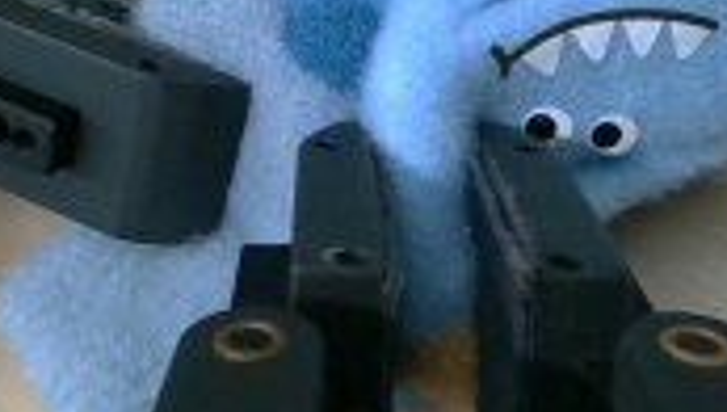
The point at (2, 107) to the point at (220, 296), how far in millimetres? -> 35 mm
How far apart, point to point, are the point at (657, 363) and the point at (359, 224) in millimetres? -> 27 mm
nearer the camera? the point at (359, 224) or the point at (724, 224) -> the point at (359, 224)
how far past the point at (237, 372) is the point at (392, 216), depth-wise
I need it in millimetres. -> 31 mm
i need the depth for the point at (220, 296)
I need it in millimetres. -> 99 mm
